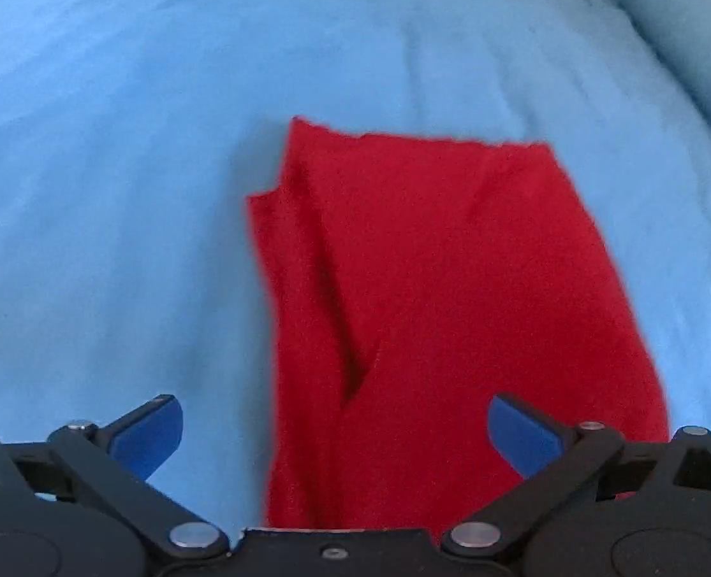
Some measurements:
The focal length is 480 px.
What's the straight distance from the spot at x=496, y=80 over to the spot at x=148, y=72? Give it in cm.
33.9 centimetres.
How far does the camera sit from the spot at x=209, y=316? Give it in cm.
22.2 centimetres.
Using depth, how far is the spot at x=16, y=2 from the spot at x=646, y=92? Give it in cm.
82.7 centimetres.
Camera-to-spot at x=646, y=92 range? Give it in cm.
58.8 centimetres.
